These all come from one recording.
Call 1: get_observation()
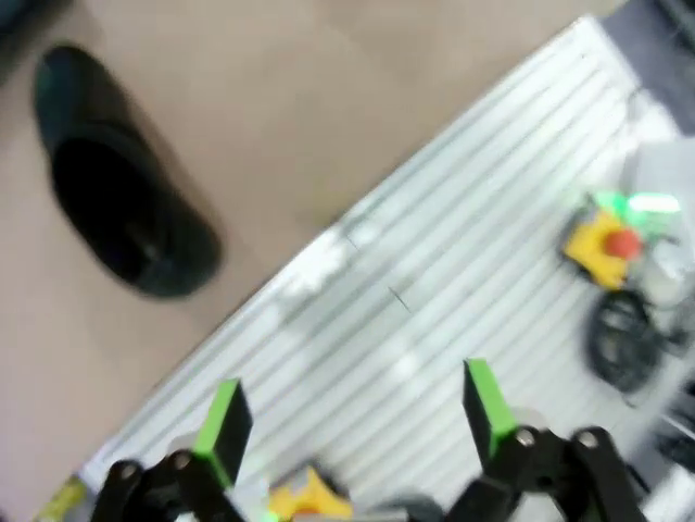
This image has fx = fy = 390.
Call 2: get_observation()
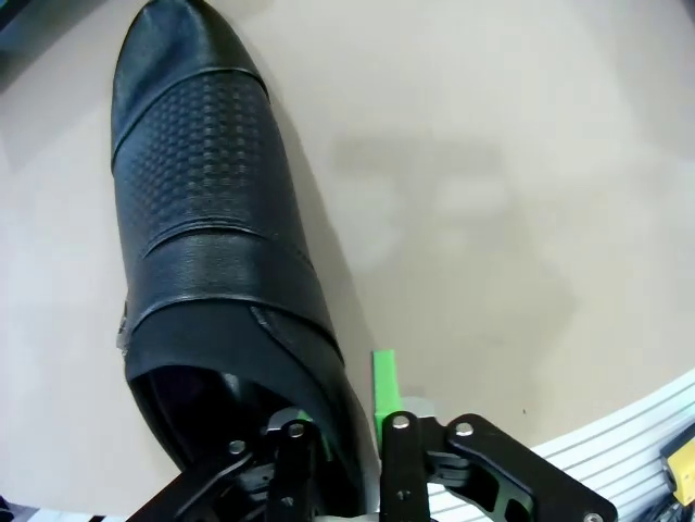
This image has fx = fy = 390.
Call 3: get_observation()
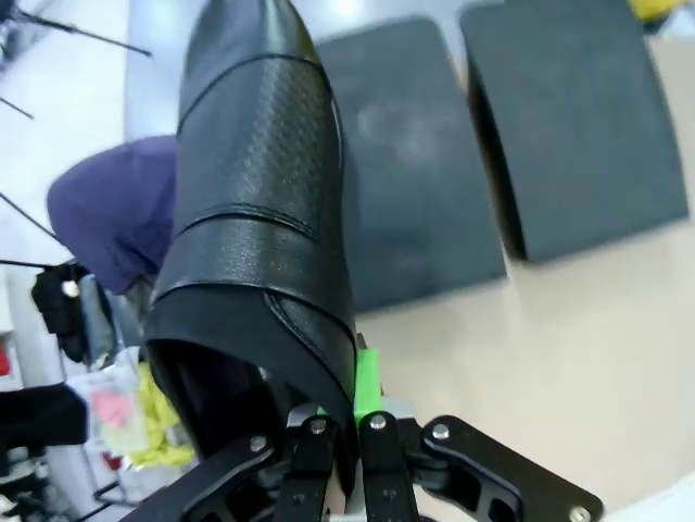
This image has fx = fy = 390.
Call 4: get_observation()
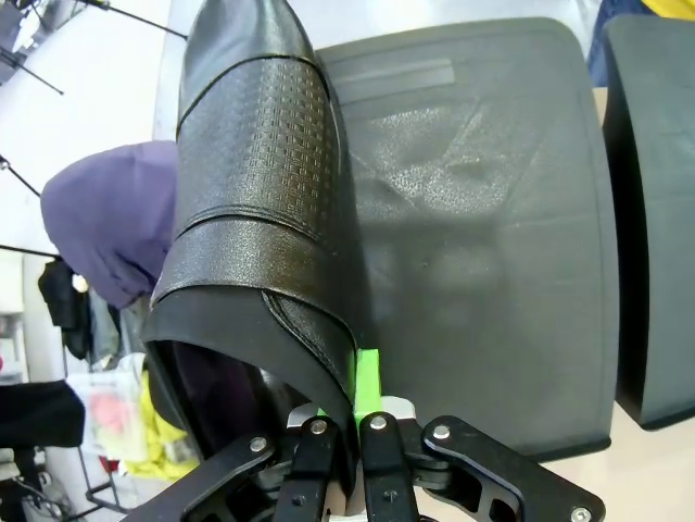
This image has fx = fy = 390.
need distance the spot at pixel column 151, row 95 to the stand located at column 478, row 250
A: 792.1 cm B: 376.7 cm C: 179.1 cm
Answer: C
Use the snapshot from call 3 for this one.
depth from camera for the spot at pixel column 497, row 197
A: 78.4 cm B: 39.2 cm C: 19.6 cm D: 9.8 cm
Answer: B
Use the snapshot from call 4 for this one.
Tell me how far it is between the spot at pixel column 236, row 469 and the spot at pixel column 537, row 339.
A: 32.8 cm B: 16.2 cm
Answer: B
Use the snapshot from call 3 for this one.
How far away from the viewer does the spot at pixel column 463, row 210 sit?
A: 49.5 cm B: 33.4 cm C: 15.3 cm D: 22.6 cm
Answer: B
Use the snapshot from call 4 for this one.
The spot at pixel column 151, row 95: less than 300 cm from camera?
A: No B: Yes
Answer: B
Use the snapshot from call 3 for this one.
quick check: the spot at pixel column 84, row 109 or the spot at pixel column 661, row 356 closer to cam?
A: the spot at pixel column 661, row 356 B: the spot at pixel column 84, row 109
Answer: A
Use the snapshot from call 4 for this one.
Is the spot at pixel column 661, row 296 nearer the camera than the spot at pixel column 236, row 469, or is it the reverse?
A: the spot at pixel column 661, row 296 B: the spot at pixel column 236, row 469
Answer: B
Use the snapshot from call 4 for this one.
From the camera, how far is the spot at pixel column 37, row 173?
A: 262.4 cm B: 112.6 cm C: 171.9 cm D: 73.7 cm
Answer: C
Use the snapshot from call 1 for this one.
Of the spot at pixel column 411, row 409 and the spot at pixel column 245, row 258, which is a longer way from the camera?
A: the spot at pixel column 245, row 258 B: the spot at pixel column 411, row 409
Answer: B
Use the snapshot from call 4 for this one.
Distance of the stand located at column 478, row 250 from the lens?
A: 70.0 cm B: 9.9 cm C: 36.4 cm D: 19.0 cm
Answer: D
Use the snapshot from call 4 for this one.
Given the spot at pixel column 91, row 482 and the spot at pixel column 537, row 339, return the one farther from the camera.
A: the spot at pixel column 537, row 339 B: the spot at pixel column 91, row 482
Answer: B
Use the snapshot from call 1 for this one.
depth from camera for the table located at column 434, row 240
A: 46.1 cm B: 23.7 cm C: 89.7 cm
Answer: A
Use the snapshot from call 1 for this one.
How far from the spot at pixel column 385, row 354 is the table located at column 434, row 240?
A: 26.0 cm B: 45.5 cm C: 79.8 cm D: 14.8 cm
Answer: D
